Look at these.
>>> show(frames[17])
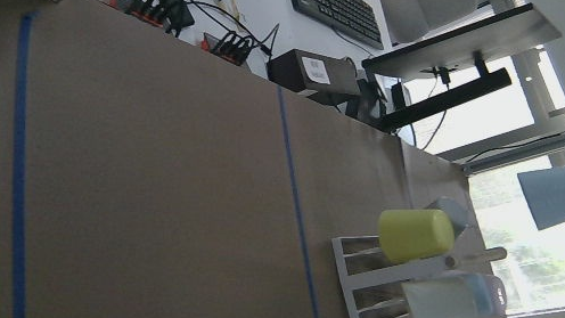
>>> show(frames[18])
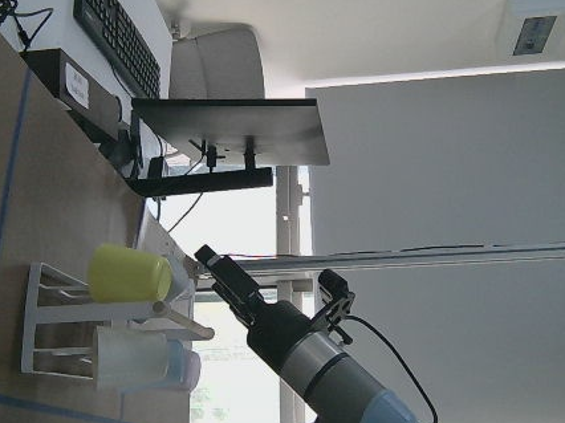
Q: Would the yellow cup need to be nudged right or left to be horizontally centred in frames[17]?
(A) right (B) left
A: B
